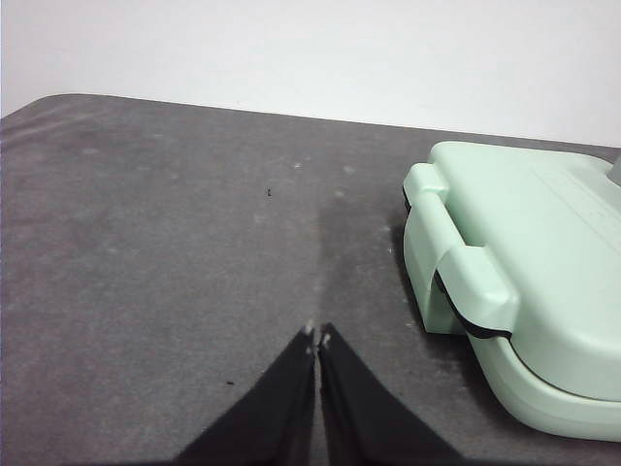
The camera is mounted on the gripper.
farther of point (200, 364) and point (506, 133) ... Point (506, 133)
closest between point (596, 307) and point (399, 427) ... Point (399, 427)
camera-to-point (98, 137) distance ... 544 millimeters
